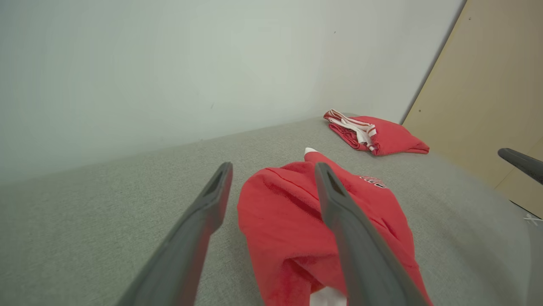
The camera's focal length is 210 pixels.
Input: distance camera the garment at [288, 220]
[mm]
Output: approximately 162 millimeters
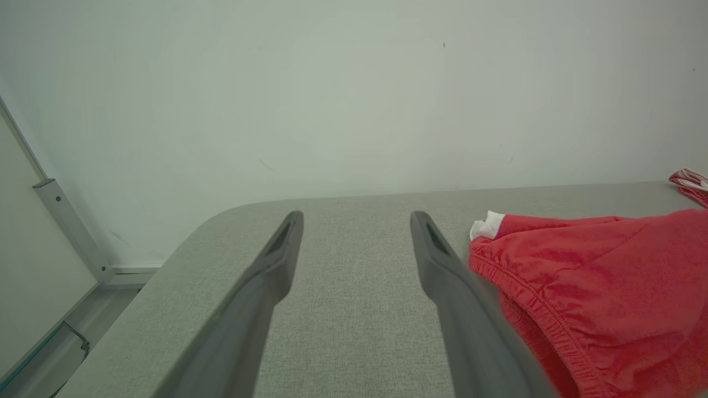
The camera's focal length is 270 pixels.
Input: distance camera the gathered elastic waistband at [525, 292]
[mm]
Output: approximately 214 millimeters
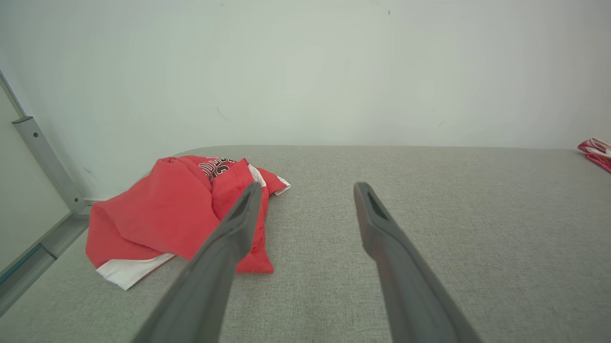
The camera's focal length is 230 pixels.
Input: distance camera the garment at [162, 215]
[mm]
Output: approximately 204 millimeters
